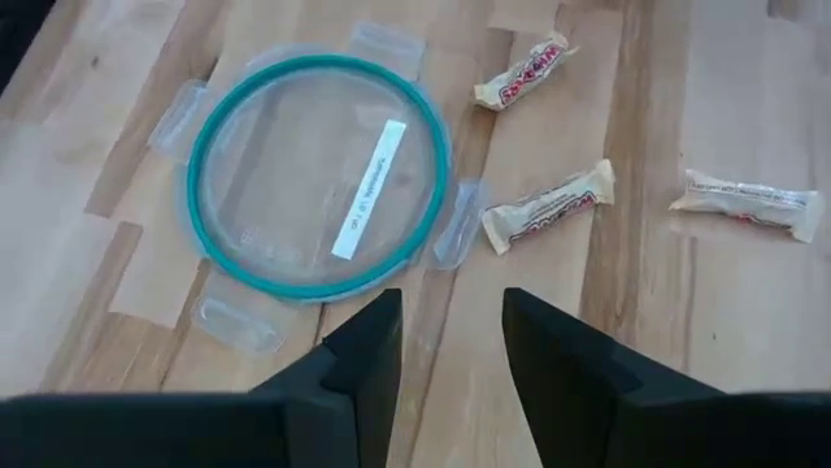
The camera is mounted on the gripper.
For alignment with the teal-rimmed lid at pixel x=314, y=185, would you move the gripper left or right?

Left.

how far forward along the approach axis is the teal-rimmed lid at pixel x=314, y=185 relative to the finger tips
In centimetres, please. A rough figure will do. Spell it out.

Eighteen centimetres.

